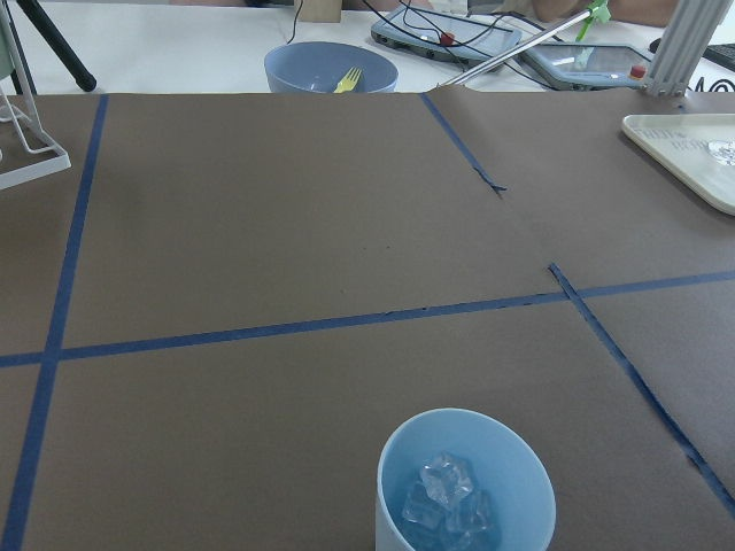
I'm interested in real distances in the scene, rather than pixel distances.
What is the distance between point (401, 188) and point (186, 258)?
228 millimetres

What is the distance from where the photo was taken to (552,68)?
106.6 cm

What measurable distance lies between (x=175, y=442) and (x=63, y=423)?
0.223 feet

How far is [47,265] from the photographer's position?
0.412 m

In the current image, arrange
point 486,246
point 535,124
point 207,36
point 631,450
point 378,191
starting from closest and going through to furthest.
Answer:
1. point 631,450
2. point 486,246
3. point 378,191
4. point 535,124
5. point 207,36

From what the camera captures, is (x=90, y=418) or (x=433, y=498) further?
(x=90, y=418)

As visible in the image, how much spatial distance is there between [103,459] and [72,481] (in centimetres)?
1.8

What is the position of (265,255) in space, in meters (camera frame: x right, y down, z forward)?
(-0.086, -0.020, 0.449)

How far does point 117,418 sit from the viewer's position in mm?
325

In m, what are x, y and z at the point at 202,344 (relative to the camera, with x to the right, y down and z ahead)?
(-0.115, 0.046, 0.373)

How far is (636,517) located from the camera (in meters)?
0.314

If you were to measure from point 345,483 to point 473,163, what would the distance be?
16.06 inches

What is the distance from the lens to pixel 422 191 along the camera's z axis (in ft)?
1.804

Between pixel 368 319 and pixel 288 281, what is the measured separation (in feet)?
0.239

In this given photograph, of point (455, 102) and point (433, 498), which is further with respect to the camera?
point (455, 102)

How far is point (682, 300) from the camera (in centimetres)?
46.7

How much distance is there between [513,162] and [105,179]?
433mm

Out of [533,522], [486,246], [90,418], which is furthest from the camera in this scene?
[486,246]

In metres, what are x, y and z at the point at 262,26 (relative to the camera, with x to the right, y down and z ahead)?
(-0.225, -0.537, 1.139)

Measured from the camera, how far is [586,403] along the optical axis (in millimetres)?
373

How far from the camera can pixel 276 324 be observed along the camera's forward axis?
1.295ft

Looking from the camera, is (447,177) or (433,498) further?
(447,177)

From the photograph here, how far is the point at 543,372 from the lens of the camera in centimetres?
38.9
